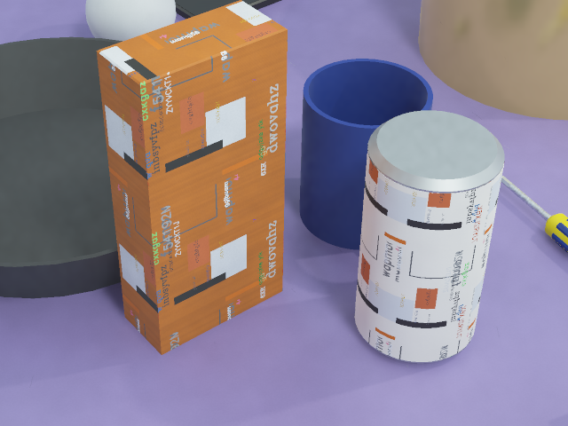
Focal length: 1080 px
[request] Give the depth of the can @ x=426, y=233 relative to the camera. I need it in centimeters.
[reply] ~51.4 centimetres
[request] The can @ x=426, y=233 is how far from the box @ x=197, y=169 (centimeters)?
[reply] ~11.4 centimetres
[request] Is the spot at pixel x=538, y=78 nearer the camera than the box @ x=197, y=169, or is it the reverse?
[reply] The box @ x=197, y=169
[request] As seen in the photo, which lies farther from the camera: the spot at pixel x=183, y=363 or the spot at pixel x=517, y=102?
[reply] The spot at pixel x=517, y=102
